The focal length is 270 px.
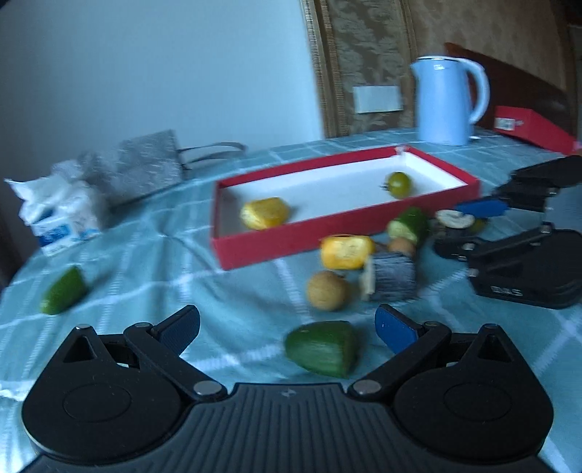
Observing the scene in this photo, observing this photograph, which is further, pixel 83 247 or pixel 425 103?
pixel 425 103

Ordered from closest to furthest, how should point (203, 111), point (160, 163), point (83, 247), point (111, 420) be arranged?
point (111, 420), point (83, 247), point (160, 163), point (203, 111)

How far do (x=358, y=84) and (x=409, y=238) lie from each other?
72.9cm

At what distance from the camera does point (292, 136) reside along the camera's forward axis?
2.666 ft

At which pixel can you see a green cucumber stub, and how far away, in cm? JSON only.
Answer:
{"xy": [322, 348], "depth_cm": 13.3}

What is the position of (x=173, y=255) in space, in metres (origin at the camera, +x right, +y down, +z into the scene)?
(-0.128, 0.015, 0.285)

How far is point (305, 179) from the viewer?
1.335 feet

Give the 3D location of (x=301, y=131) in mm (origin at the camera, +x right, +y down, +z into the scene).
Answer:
(40, -350, 813)

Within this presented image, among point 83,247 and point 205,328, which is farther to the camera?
point 83,247

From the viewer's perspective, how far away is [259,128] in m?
0.777

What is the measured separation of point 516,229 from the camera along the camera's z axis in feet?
0.756

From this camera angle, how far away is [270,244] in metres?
0.242

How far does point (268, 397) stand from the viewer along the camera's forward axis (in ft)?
0.186

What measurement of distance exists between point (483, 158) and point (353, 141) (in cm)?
32.9

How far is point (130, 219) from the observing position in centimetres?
41.3

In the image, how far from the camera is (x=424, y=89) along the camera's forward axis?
1.810 feet

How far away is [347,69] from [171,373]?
34.84 inches

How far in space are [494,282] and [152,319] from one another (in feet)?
0.830
